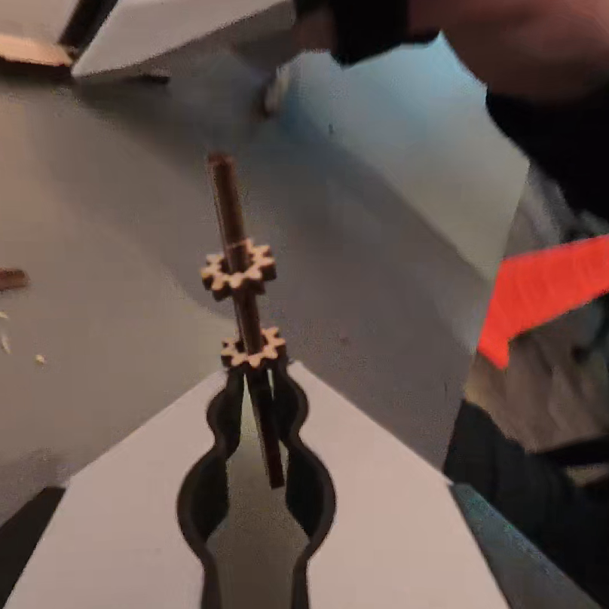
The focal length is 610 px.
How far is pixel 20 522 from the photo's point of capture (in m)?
0.08

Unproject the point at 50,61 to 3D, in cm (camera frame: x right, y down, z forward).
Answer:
(-7.2, -6.4, 18.3)

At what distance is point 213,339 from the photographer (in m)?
0.19

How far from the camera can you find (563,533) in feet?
0.97

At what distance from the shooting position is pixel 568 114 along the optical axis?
0.854ft

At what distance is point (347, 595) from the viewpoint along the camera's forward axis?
7.1 cm

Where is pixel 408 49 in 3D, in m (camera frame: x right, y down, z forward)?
(0.055, -0.134, 0.385)

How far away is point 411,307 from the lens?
11.49 inches

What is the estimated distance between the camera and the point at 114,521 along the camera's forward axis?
8.1cm

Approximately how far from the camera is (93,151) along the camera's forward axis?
0.613ft

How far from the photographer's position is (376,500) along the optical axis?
88 mm
